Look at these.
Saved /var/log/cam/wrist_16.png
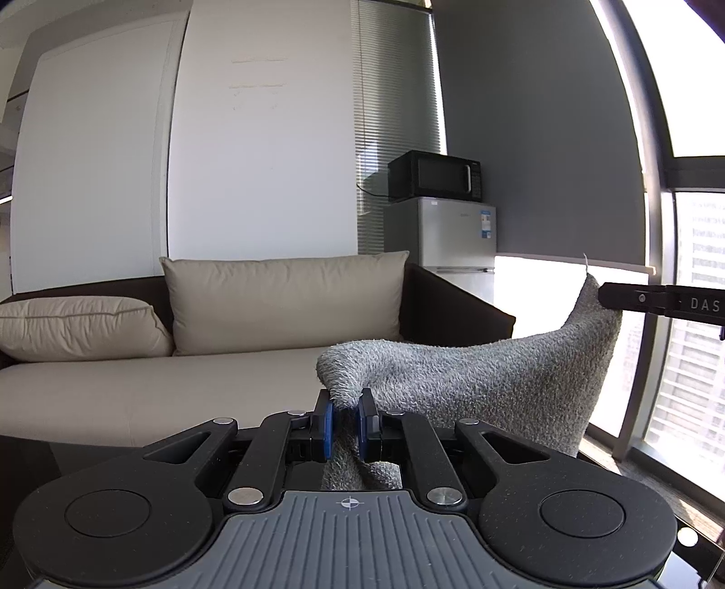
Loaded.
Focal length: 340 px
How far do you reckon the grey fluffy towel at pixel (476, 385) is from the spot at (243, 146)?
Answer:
1599 mm or so.
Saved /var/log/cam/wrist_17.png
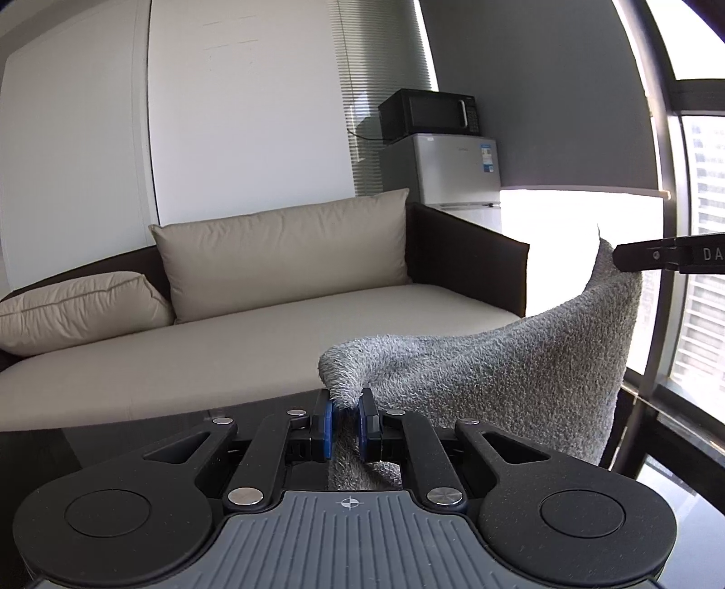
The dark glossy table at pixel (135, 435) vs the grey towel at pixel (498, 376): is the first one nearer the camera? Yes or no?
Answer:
No.
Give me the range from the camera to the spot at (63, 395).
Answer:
That's 633 mm.
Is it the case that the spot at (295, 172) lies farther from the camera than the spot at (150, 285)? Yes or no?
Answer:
Yes.
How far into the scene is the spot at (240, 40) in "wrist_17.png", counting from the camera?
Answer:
That's 1134 mm.
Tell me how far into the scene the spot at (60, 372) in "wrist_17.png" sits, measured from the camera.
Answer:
Its depth is about 773 mm.
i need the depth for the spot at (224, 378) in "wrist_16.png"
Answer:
949 mm, roughly.
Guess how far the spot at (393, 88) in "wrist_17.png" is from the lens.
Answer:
I'd estimate 1778 mm.
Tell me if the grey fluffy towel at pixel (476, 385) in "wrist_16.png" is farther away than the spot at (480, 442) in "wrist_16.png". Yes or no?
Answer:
Yes.
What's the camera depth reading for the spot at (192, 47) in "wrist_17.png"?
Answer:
Maybe 1093 mm.
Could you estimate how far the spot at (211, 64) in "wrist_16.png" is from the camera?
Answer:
Maybe 1261 mm.
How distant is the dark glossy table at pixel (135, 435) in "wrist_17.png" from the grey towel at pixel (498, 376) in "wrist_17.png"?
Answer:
529 mm
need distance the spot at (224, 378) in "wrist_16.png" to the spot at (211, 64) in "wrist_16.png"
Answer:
The distance is about 1540 mm.
